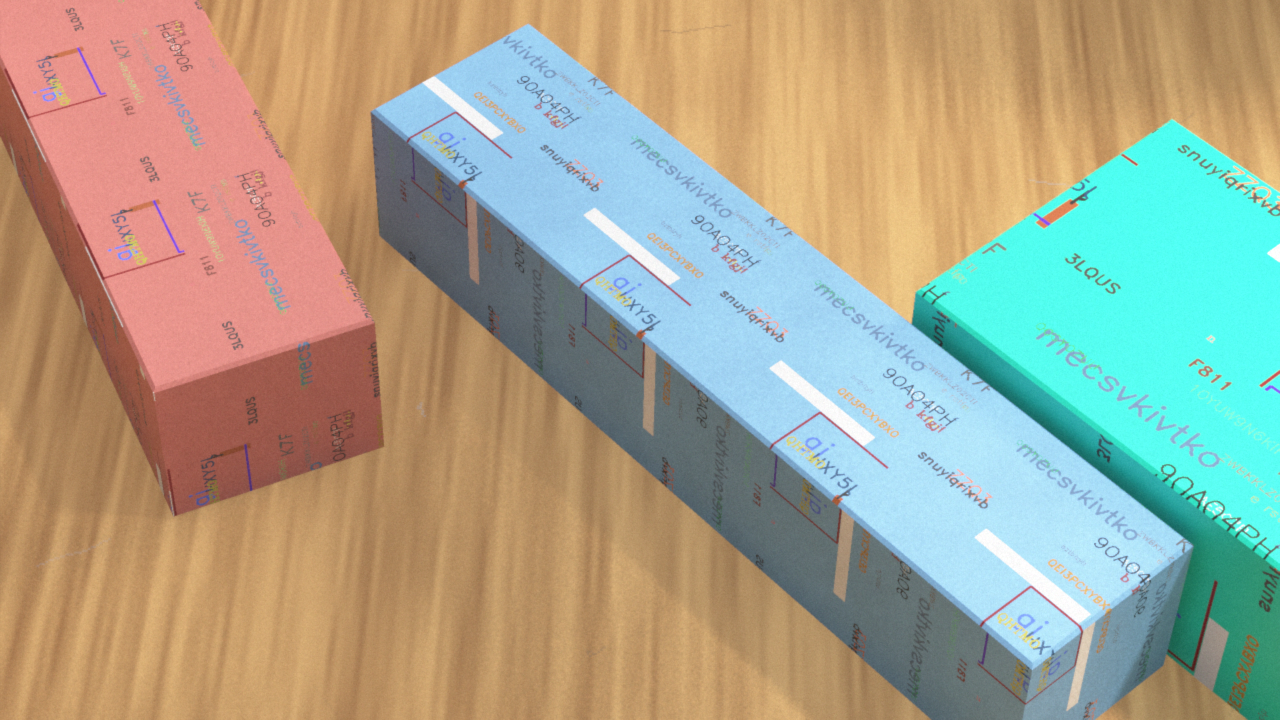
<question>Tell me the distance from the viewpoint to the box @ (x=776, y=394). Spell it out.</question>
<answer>Twenty-three inches.</answer>
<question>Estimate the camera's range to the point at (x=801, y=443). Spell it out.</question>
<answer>Twenty-two inches.</answer>
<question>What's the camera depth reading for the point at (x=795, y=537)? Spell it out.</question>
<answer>Twenty-three inches.</answer>
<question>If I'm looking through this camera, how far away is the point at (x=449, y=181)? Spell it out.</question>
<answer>Twenty-four inches.</answer>
